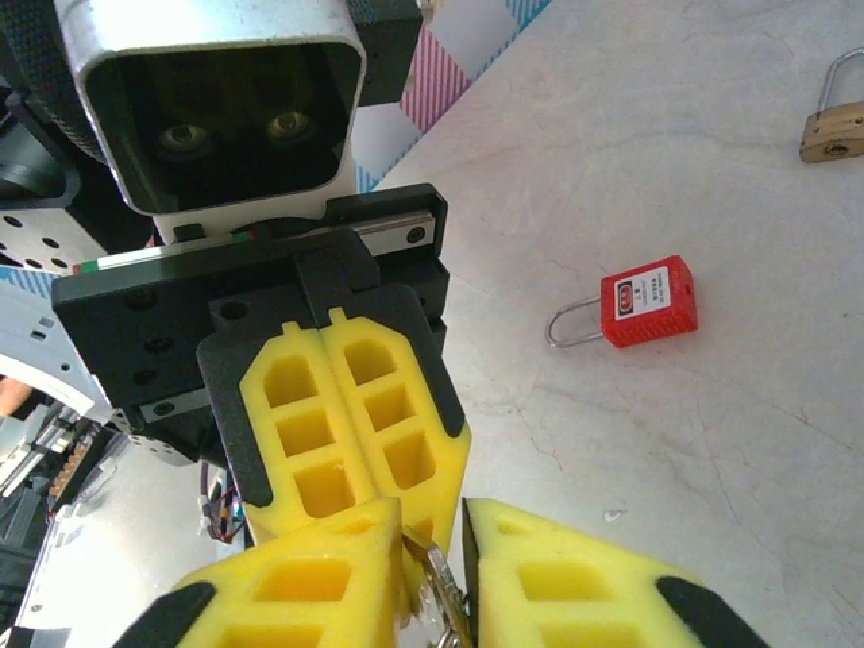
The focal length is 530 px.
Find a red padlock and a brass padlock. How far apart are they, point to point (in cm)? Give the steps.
Red padlock: pixel (648, 301), depth ≈ 28.0 cm
Brass padlock: pixel (830, 128), depth ≈ 26.7 cm
Difference in the image plane ≈ 12.4 cm
Depth difference = 28.0 − 26.7 = 1.3 cm
Straight-line distance = √(difference in the image plane² + depth difference²) = √(12.4² + 1.3²) = 12.5 cm
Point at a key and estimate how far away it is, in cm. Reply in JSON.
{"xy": [439, 590], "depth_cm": 8.5}
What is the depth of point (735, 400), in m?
0.244
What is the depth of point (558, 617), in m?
0.058
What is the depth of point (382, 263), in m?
0.160
